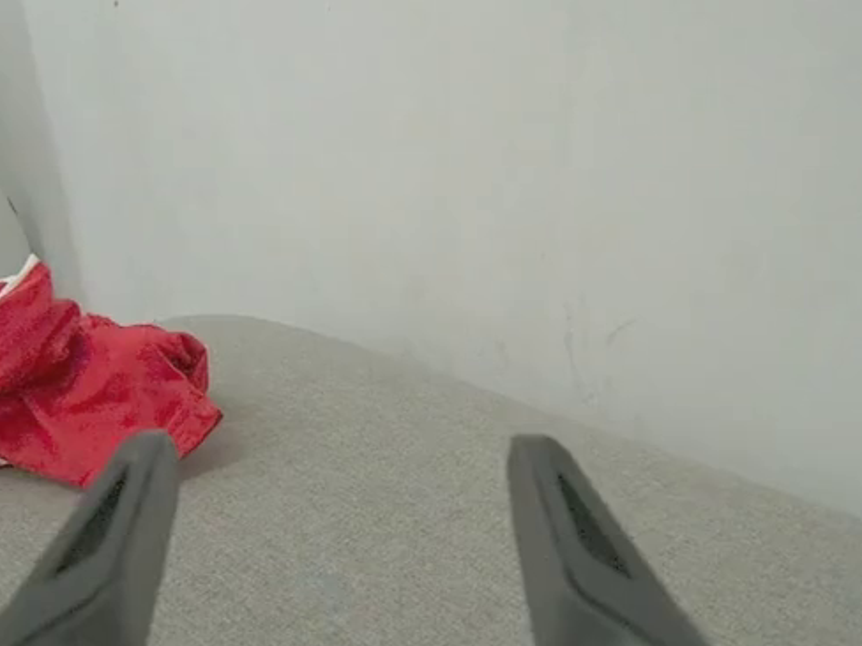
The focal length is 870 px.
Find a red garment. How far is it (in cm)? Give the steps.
Location: (41, 380)
Edge pixels: (43, 475), (83, 312)
Size in pixels = √((83 - 43)² + (475 - 312)²) = 168 px
Physical size ≈ 8.7 cm
Depth = focal length × physical size / size in pixels = 870 × 8.7 / 168 = 45.1 cm
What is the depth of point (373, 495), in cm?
39.0
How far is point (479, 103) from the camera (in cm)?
60.6
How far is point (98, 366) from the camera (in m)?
0.429
